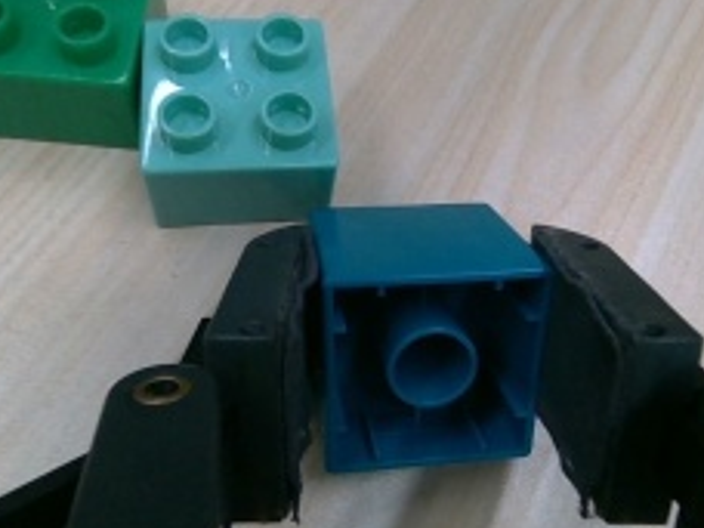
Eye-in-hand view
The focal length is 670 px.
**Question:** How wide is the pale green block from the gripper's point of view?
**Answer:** 0.032 m.

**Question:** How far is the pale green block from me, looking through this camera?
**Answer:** 0.112 m.

